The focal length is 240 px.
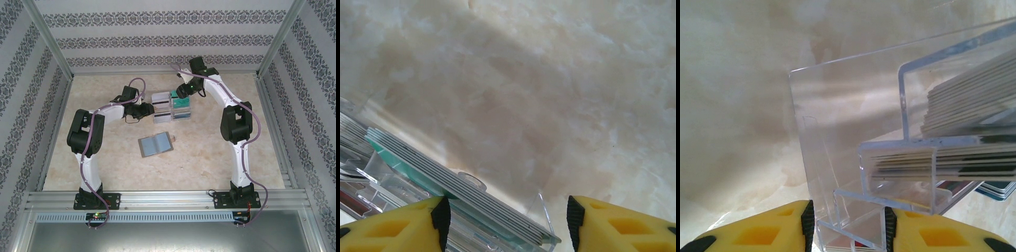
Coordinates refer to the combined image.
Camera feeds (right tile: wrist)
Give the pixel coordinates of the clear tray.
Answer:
[839,130]

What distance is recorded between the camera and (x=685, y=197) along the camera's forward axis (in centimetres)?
9.3

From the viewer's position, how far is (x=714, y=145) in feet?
0.32

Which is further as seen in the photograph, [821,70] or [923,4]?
[923,4]

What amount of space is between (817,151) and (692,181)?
0.192 feet

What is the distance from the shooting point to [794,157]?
12.1 cm

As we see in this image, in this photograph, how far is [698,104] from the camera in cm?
9.4

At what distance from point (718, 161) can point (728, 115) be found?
2.0cm

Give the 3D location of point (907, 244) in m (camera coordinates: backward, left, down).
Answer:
(-0.063, -0.016, 0.031)

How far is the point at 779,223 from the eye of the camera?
7.1cm

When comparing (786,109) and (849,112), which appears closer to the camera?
(786,109)

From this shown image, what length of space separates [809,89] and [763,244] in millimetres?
76

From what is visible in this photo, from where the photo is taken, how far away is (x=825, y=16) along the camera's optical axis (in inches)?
4.97

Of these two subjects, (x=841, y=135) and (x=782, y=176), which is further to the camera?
(x=841, y=135)

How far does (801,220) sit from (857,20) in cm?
11.4

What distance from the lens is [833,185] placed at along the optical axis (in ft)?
0.45

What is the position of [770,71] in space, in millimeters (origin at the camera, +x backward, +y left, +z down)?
(-110, 36, -25)

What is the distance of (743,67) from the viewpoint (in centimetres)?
10.3
